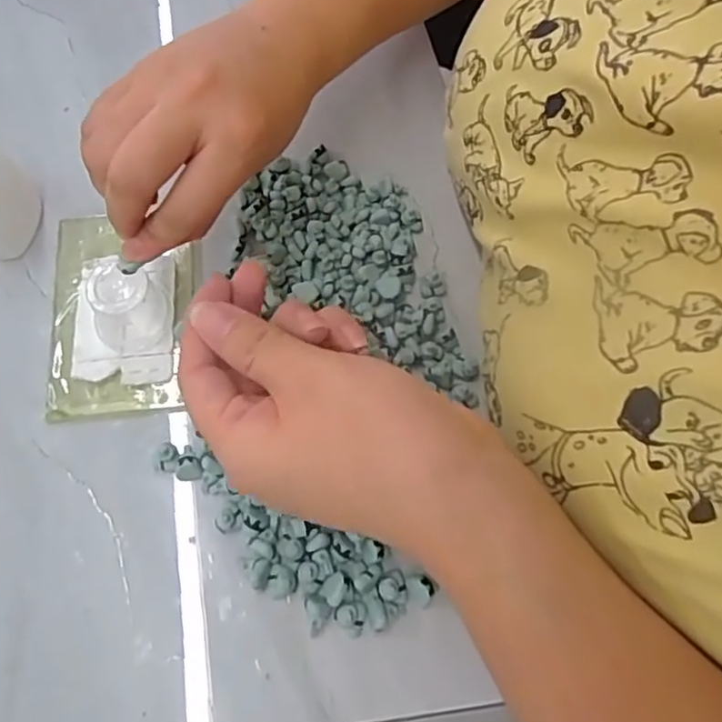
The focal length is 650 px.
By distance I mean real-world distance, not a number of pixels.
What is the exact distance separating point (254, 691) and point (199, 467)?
0.282 ft

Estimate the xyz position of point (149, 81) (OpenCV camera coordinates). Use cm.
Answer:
(-8.2, -10.9, 22.8)

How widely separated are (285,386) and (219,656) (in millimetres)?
127

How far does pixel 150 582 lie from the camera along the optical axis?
0.280m

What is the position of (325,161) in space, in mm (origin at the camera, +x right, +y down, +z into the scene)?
(-21, -112, 344)

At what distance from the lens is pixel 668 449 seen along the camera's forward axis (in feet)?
0.676

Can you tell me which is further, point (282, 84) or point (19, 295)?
point (19, 295)

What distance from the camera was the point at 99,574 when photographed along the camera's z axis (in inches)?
10.96

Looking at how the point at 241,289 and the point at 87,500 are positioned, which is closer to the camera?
the point at 241,289

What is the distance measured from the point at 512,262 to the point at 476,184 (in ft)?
0.130

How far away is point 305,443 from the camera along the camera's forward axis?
0.207 metres

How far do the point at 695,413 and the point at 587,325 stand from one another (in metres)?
0.043

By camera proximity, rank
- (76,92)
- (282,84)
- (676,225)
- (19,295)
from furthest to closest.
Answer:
(76,92), (19,295), (282,84), (676,225)

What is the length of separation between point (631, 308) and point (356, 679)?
175 millimetres

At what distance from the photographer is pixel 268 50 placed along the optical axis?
0.823ft

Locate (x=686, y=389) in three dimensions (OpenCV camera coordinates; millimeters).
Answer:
(88, 5, 199)

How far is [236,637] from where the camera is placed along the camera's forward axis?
27.7 cm

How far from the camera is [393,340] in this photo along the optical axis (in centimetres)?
30.9

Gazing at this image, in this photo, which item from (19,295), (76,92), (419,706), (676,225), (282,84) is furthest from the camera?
(76,92)

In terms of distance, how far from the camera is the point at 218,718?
0.881 ft

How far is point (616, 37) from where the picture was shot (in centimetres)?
20.9

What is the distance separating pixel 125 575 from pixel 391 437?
0.493 ft

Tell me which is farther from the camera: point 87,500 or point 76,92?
point 76,92
